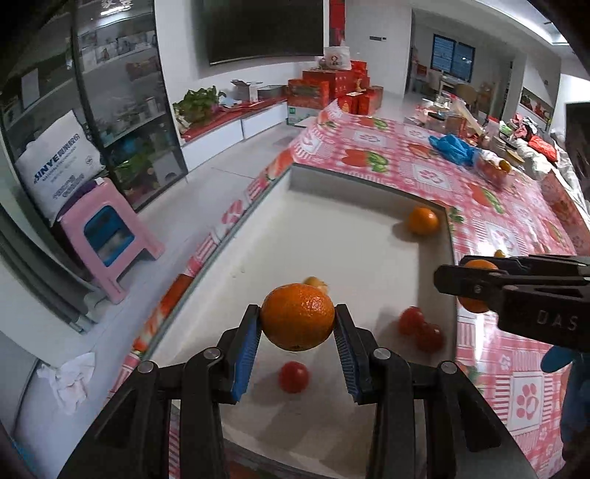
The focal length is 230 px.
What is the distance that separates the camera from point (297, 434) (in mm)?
124

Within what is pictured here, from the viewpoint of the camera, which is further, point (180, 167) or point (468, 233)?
point (180, 167)

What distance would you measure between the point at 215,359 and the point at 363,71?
3.073 metres

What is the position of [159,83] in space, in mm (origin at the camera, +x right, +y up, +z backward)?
(-757, 929, -819)

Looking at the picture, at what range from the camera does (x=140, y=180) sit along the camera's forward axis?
1057 millimetres

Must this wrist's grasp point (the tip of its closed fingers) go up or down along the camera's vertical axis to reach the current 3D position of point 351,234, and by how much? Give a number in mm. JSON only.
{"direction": "up", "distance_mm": 54}

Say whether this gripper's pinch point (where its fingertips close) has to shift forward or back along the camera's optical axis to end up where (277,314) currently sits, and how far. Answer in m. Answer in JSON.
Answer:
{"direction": "back", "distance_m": 0.027}

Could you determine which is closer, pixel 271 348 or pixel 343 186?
pixel 271 348

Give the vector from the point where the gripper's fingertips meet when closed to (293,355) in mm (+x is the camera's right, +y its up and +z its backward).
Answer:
(-3, -46, -34)

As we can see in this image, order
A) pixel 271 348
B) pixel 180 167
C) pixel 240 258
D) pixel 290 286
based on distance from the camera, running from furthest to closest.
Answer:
pixel 180 167 > pixel 240 258 > pixel 271 348 > pixel 290 286

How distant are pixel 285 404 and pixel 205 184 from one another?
1.417m

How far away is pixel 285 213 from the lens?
10.76 inches

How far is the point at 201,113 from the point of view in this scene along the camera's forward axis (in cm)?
128.7

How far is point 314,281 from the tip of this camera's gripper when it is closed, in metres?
0.056

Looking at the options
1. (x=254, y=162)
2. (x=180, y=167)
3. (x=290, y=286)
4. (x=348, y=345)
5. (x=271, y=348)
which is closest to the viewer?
(x=348, y=345)

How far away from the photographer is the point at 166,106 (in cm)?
94.3

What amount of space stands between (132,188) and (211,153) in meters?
0.613

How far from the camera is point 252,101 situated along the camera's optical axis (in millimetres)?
1603

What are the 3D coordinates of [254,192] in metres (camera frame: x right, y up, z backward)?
(-0.051, 0.072, -0.262)

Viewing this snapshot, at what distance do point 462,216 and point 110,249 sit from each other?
1454 mm

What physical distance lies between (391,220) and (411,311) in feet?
0.441

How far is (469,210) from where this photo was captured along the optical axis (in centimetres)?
29.3

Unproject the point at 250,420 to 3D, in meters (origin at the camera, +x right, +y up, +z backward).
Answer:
(-0.034, -0.123, -0.130)

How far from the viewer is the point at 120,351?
0.650 m

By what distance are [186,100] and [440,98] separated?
1.766m

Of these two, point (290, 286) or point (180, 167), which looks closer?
point (290, 286)

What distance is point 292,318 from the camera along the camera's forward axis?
10.1cm
